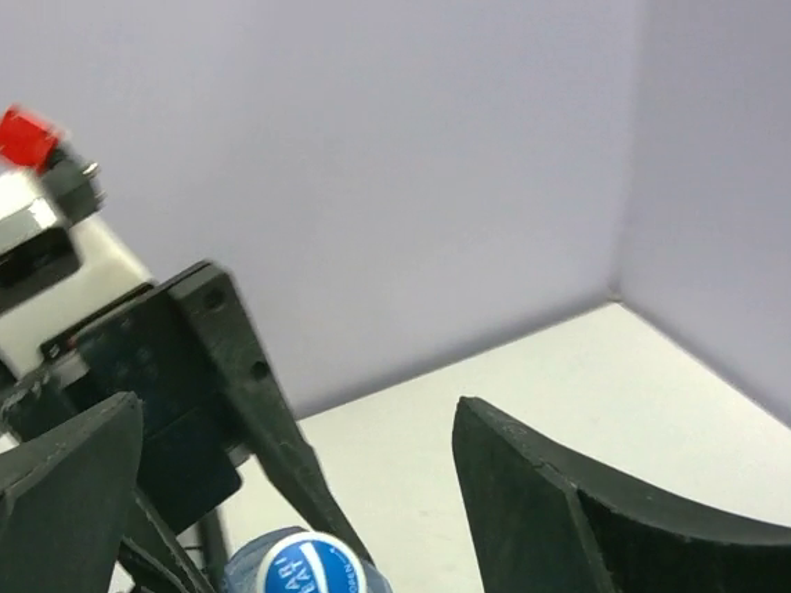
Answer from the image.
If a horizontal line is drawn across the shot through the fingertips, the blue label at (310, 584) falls below it.
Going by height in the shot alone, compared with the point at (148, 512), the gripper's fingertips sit higher.
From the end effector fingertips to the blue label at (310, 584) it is 1.9 in.
